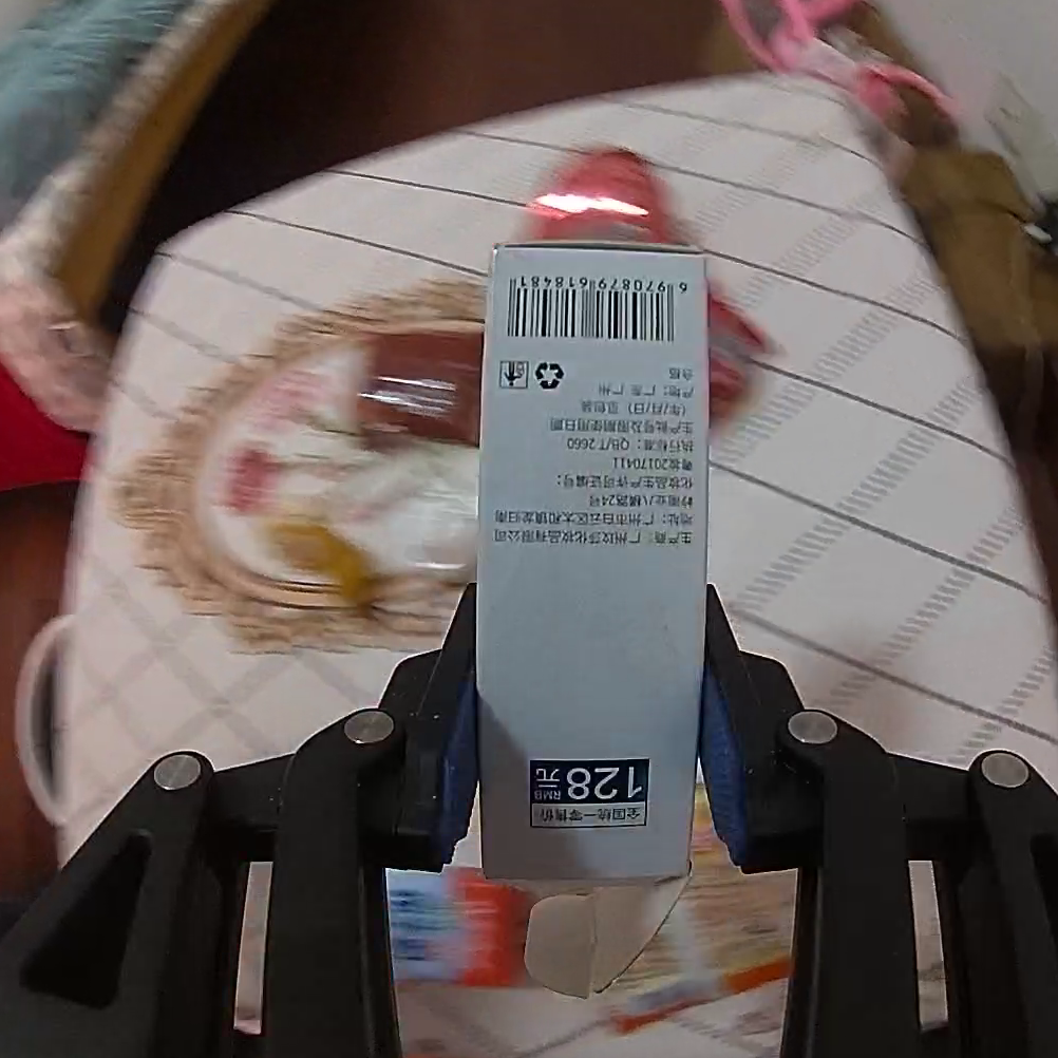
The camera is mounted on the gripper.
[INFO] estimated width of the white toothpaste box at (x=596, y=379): 3.4 cm.
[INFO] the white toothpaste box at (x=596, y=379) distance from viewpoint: 9.9 cm.
